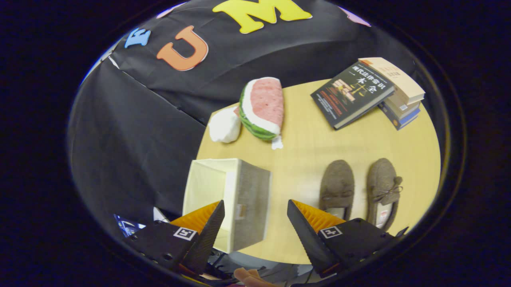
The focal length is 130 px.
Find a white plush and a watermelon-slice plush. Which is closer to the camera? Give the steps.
White plush: pixel (224, 122), depth ≈ 48.0 cm
Watermelon-slice plush: pixel (260, 111), depth ≈ 38.3 cm
Comparison: 38.3 < 48.0
Answer: watermelon-slice plush
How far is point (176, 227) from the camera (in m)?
0.062
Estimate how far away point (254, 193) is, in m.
0.290
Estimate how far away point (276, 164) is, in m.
0.407
